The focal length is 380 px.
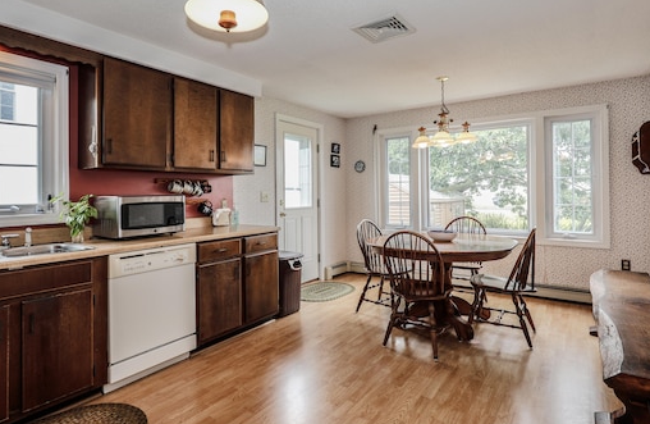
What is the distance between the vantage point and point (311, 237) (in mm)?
5181

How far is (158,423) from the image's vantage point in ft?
6.85

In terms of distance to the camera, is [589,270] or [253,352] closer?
[253,352]

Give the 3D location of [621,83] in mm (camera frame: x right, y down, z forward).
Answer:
(3024, -1304, 3736)

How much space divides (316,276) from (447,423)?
11.1ft

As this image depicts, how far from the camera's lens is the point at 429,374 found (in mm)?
2506

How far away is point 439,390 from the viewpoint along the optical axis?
2308mm

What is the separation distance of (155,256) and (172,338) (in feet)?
1.99

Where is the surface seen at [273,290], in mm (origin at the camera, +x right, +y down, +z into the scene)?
(-476, 730, 3605)

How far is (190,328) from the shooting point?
2.89 metres

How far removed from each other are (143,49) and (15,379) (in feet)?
7.55

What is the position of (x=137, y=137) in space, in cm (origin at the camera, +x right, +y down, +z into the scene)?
(-140, -56, 296)

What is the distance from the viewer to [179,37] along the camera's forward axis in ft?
9.49

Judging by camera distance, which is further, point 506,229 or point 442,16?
point 506,229

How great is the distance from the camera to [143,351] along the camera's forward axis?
261 cm

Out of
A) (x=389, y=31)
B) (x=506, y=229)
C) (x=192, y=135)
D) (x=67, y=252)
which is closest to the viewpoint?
(x=67, y=252)

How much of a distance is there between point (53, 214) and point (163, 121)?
1020mm

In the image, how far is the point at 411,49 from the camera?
3.02 meters

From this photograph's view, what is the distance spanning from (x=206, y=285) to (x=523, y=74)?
348 cm

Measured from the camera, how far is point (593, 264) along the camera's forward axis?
3.91 meters

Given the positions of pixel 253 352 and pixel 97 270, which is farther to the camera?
pixel 253 352

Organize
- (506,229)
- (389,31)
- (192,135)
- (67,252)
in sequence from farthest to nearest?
(506,229) → (192,135) → (389,31) → (67,252)

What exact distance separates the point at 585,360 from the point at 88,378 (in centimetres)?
327
